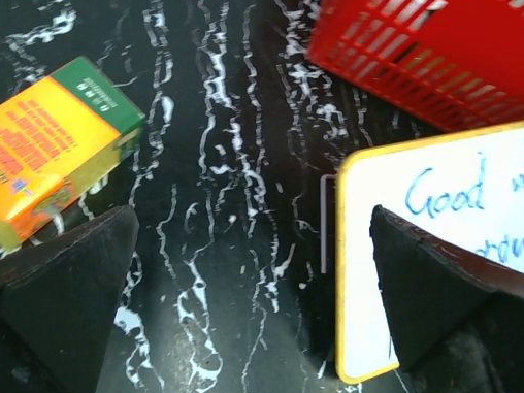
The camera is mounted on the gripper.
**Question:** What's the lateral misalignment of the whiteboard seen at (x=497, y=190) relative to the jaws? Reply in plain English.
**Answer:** Laterally, the whiteboard seen at (x=497, y=190) lies away from the gripper tips by 0.21 metres to the right.

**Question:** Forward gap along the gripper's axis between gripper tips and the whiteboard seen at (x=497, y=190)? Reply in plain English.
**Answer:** Along the tool axis, the whiteboard seen at (x=497, y=190) sits beyond the tool tip by 0.12 metres.

